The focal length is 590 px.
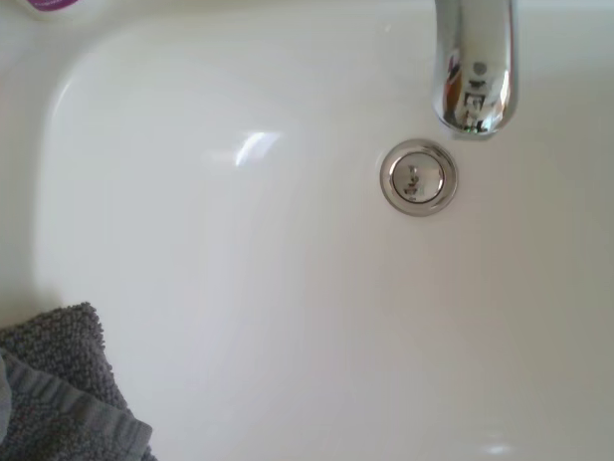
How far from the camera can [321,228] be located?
0.42 m

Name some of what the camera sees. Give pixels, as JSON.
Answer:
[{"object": "faucet spout", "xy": [476, 63]}]

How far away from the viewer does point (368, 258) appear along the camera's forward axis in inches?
16.69

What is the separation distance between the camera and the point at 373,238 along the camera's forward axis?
424mm

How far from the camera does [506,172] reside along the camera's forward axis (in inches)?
16.58
